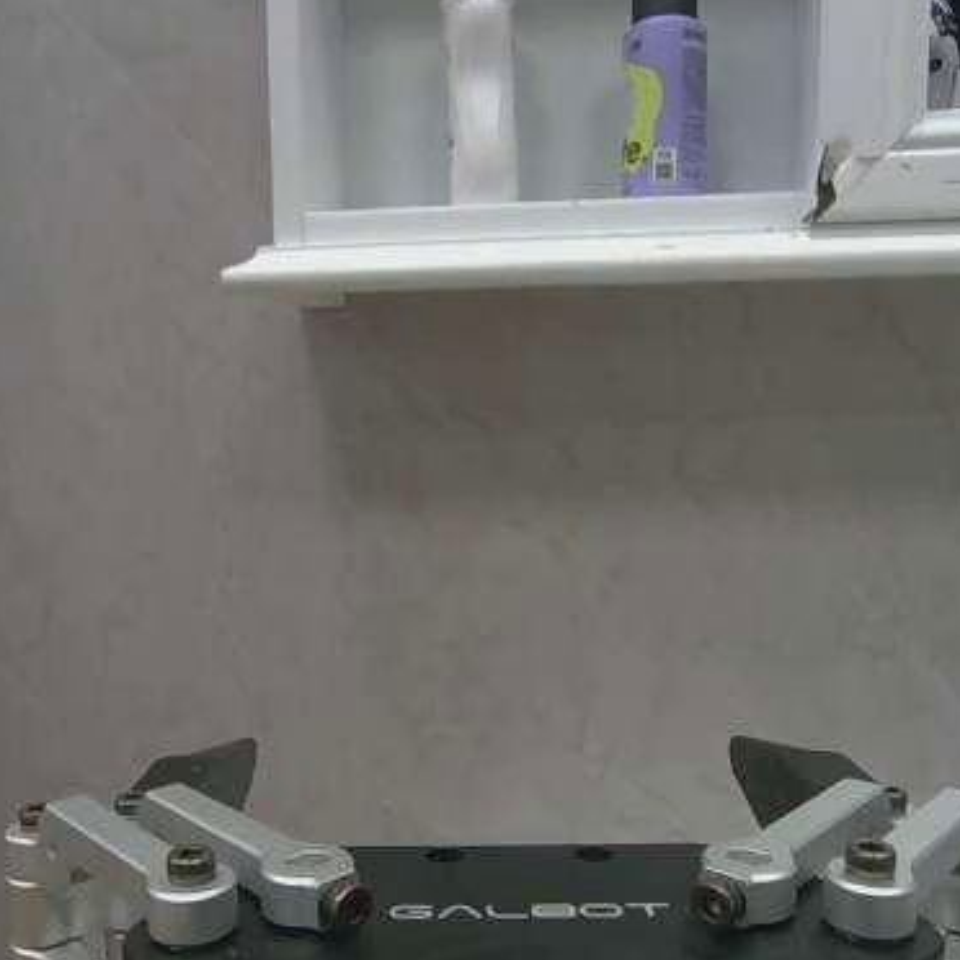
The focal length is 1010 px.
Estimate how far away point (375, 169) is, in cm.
61.2
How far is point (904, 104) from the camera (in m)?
0.456
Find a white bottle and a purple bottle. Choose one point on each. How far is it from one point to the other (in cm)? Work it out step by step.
White bottle: at (476, 1), depth ≈ 52.2 cm
Purple bottle: at (664, 47), depth ≈ 50.2 cm
Gap in the image plane ≈ 9.9 cm
Depth gap = 52.2 − 50.2 = 2.0 cm
Distance = √(gap in the image plane² + depth gap²) = √(9.9² + 2.0²) = 10.1 cm
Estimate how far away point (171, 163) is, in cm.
63.1
